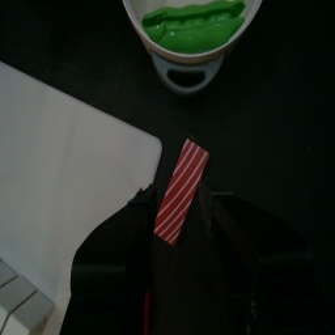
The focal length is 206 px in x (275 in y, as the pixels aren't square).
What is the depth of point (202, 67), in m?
0.160
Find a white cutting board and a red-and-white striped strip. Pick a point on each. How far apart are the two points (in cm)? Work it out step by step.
White cutting board: at (59, 151), depth: about 21.7 cm
Red-and-white striped strip: at (181, 193), depth: about 20.0 cm
Gap across the image: about 13.2 cm
Depth gap = 21.7 - 20.0 = 1.7 cm
Distance = sqrt(gap across the image^2 + depth gap^2) = sqrt(13.2^2 + 1.7^2) = 13.3 cm
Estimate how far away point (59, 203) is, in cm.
21.6
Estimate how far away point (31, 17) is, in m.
0.228
